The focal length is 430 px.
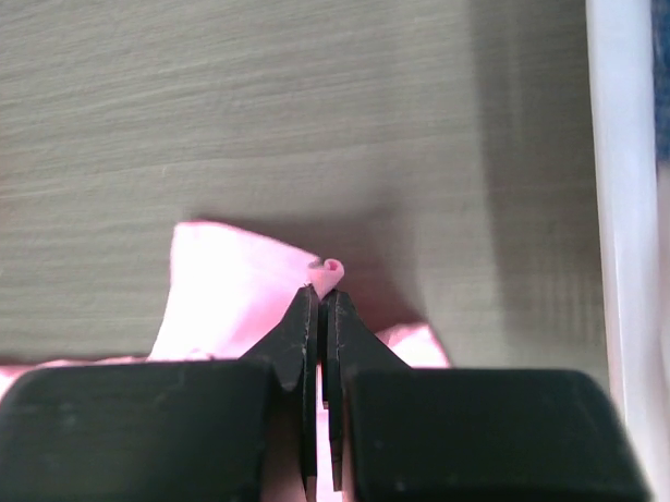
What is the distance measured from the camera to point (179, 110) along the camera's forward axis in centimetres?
25.1

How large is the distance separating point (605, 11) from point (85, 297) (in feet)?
1.043

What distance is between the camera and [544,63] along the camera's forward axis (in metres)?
0.201

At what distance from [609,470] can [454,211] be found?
20.2cm

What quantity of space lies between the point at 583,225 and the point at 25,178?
13.58 inches

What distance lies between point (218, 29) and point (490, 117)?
15.6 cm

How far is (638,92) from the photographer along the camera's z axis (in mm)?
111

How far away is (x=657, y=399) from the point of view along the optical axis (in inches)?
4.72

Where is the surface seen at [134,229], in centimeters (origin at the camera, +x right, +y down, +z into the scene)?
(-12.9, -1.4, 27.2)

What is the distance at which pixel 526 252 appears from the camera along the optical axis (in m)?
0.218

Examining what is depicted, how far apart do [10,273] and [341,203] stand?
25.2 centimetres

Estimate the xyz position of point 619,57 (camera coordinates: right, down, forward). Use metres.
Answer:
(0.074, -0.051, 0.110)

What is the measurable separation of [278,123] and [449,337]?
152 millimetres

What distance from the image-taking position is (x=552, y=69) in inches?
7.91

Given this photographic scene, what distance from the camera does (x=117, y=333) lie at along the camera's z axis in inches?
11.44

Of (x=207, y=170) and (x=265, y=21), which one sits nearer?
(x=265, y=21)

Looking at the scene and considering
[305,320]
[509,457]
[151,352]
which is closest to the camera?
[509,457]

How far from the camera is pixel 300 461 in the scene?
6.6 cm

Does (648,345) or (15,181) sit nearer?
(648,345)

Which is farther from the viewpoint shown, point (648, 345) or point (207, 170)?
point (207, 170)

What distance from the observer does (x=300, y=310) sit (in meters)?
0.117

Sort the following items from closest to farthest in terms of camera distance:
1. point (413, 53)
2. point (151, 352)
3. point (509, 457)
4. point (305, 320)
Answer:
1. point (509, 457)
2. point (305, 320)
3. point (413, 53)
4. point (151, 352)

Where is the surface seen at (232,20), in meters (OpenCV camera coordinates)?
(-0.057, -0.128, 0.234)
